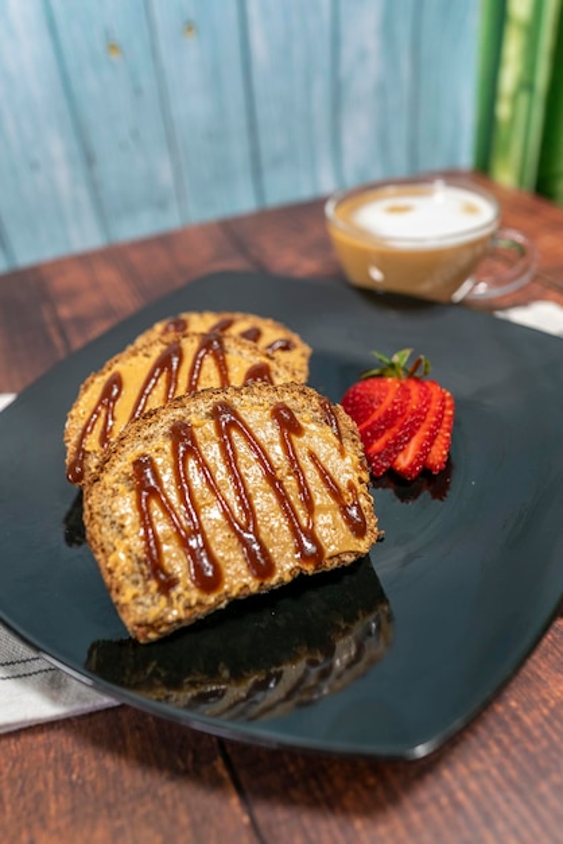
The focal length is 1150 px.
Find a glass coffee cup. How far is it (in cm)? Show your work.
Position in the image: (427, 242)
Edge pixels: (327, 220), (535, 263)
Size in the image = sqrt((535 - 327)**2 + (263 - 220)**2) = 212 px
Physical size ~ 10.7 cm
Distance from the camera = focal length * physical size / size in the image = 1150 * 10.7 / 212 = 58.0 cm
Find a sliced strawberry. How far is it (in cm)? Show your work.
Position in the image: (402, 417)
Edge pixels: (377, 352), (419, 473)
Size in the image = sqrt((419 - 377)**2 + (473 - 352)**2) = 128 px
Physical size ~ 4.9 cm
Distance from the camera = focal length * physical size / size in the image = 1150 * 4.9 / 128 = 44.0 cm
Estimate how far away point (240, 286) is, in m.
0.55
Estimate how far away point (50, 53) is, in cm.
71.6
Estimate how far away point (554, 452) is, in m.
0.42
